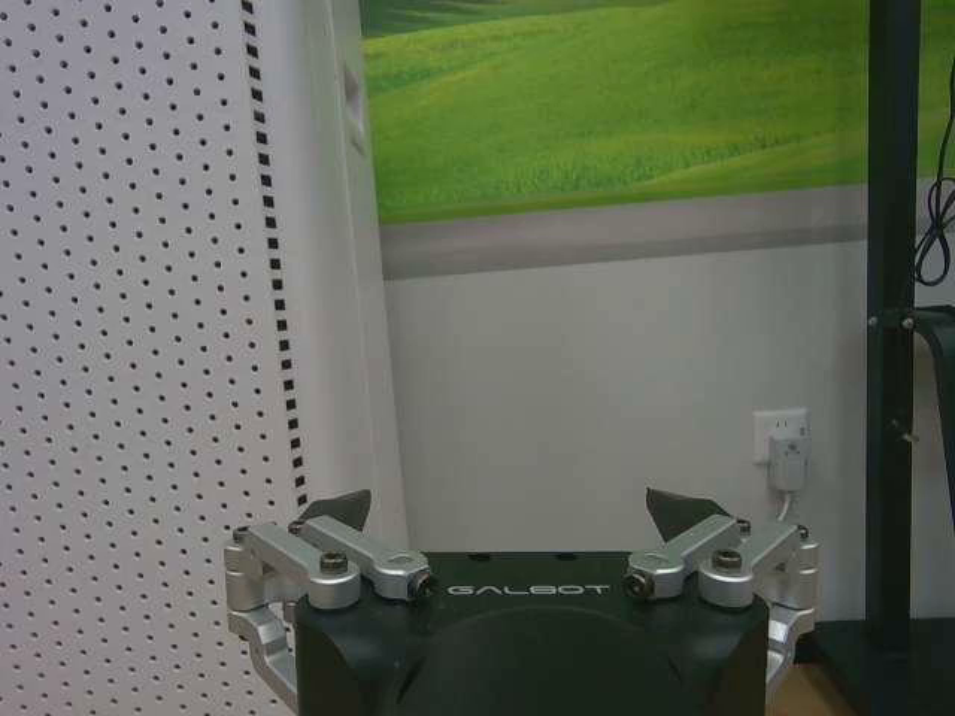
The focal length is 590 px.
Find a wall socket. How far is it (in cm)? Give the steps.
Pixel: (770, 424)
Edge pixels: (754, 437), (809, 433)
Size in the image = √((809 − 754)² + (437 − 433)²) = 55 px
True size ≈ 8.5 cm
Distance = focal length × true size / size in the image = 590 × 8.5 / 55 = 91.2 cm
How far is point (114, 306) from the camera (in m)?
0.402
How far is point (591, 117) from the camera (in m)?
0.892
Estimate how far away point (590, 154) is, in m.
0.899
